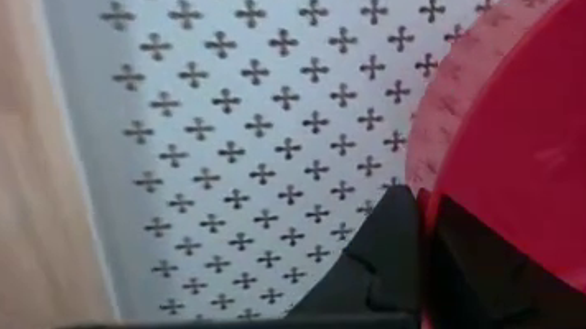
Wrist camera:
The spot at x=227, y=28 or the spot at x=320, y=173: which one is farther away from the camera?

The spot at x=320, y=173.

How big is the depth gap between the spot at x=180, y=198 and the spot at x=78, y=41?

Around 26 mm.

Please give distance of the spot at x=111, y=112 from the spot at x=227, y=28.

Around 38 mm.

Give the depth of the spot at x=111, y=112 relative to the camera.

Around 149 mm.

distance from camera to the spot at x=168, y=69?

Around 144 mm.

